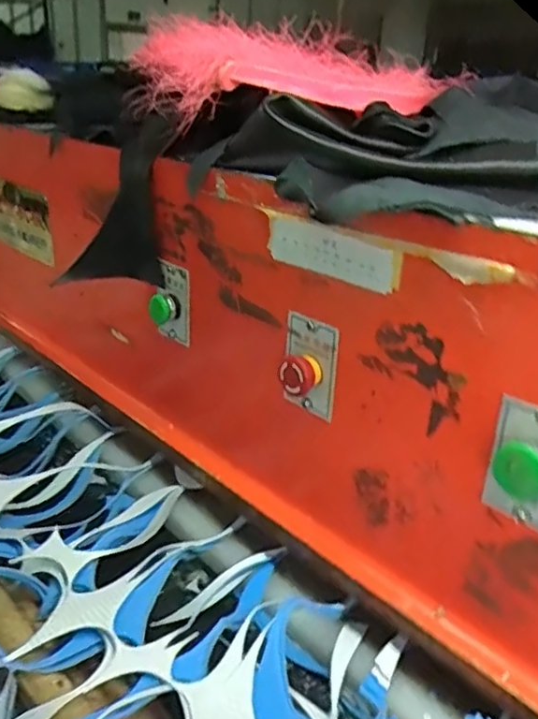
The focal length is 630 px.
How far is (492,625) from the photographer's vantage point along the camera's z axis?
1.644ft

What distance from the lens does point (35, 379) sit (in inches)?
38.71

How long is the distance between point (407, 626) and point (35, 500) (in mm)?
477

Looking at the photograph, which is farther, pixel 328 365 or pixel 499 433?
pixel 328 365

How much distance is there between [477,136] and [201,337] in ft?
1.213

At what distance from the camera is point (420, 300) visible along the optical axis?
47.7cm

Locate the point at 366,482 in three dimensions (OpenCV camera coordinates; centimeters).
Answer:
(8.7, 11.0, 56.6)

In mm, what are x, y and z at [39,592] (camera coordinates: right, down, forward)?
(-225, 229, 621)

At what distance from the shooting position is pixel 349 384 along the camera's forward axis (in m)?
0.548

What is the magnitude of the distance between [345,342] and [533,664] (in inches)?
11.27

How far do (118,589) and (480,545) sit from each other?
0.331 meters

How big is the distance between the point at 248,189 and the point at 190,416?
37.6cm

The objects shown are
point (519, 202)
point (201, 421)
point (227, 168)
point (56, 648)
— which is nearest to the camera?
point (519, 202)

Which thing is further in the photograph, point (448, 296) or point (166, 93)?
point (166, 93)

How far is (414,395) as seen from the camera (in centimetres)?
50.5

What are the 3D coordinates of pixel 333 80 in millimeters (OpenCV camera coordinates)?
(69, -296, 672)

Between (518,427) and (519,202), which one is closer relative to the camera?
(518,427)

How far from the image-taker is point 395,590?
56.2 cm

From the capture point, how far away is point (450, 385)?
0.474m

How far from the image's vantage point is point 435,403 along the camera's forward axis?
0.486 m

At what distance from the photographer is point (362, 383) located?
539 millimetres

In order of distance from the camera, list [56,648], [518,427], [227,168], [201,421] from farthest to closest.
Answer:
[201,421], [227,168], [56,648], [518,427]

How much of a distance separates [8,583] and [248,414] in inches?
12.39
